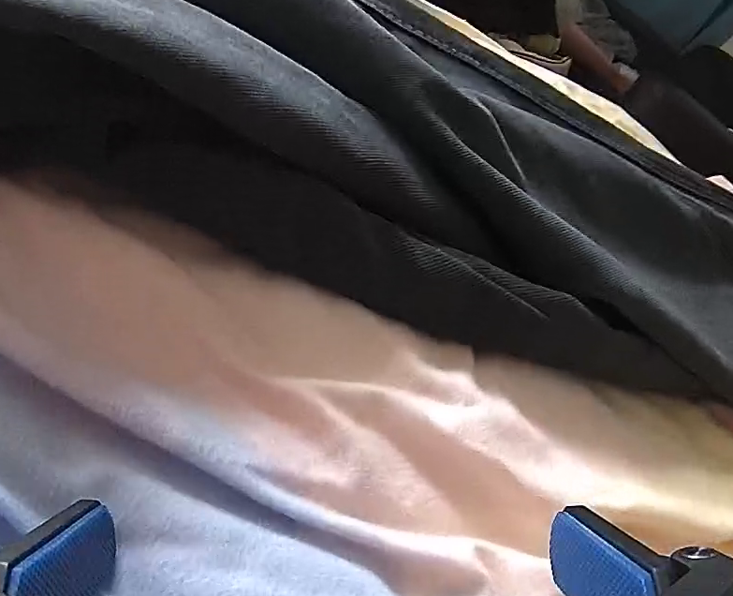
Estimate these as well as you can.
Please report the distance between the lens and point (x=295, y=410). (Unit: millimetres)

Point (x=295, y=410) appears at a camera distance of 199 millimetres.

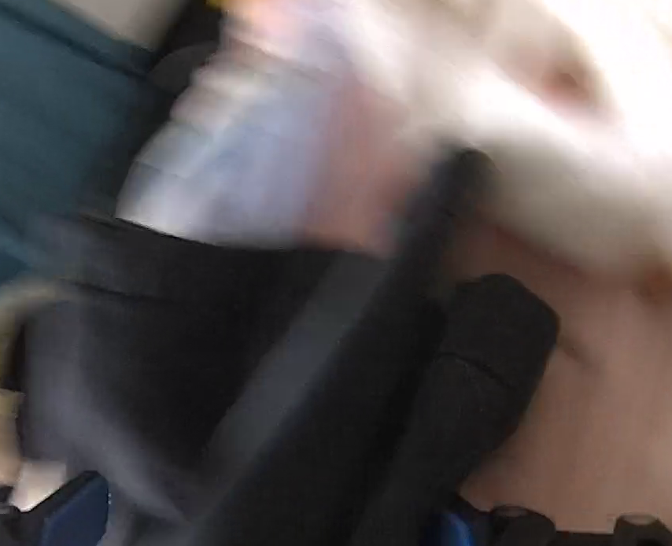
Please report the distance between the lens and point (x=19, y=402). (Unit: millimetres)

Point (x=19, y=402) appears at a camera distance of 953 millimetres.

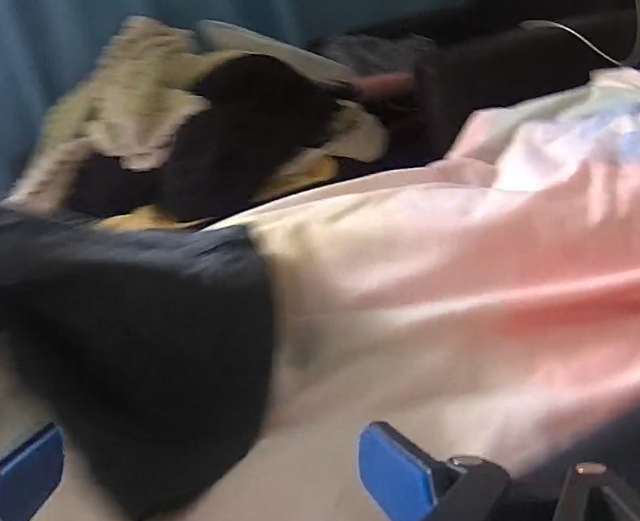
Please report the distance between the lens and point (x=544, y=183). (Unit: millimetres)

Point (x=544, y=183) appears at a camera distance of 299 millimetres.

